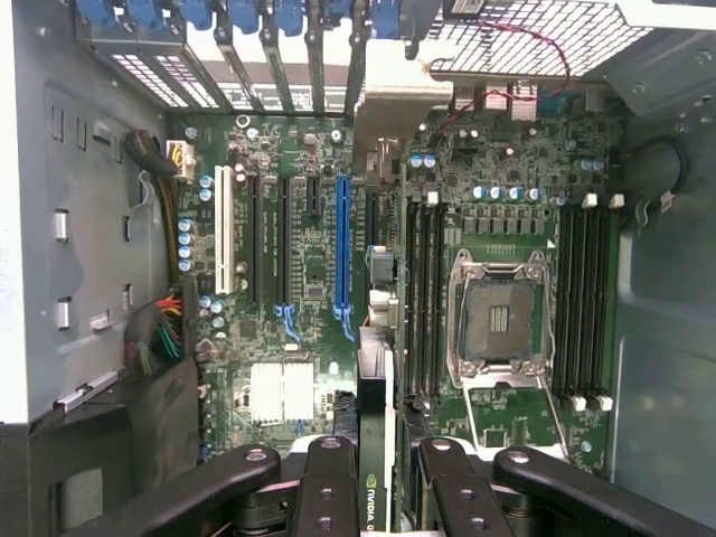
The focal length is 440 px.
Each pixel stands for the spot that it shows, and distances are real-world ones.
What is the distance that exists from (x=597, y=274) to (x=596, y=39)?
0.166m

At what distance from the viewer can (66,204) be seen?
0.192m

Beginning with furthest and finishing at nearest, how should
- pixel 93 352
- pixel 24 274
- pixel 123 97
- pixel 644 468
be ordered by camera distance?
pixel 644 468 > pixel 123 97 > pixel 93 352 > pixel 24 274

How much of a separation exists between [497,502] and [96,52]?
9.47 inches

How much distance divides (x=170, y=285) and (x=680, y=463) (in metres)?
0.350

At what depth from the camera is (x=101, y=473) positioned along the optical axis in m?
0.189

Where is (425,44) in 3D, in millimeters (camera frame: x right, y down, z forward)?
(37, -123, 235)

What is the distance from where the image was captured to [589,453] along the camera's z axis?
0.338 m

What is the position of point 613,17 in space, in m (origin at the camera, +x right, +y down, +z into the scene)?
(0.118, -0.118, 0.200)

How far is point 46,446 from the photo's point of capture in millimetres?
170

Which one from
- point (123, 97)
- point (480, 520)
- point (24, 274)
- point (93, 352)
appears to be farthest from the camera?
point (123, 97)

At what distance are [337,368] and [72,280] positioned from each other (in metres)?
0.180

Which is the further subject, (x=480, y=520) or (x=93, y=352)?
(x=93, y=352)

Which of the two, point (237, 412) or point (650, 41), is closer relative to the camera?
point (650, 41)

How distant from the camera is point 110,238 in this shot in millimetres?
231

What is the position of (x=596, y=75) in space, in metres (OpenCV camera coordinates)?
(0.151, -0.125, 0.274)

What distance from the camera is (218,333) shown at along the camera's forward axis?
0.313 metres

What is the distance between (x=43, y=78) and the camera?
0.174 m

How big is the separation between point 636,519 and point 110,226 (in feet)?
0.808

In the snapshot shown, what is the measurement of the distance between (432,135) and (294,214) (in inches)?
4.40

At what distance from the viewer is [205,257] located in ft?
1.012

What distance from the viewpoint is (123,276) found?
24.5 cm
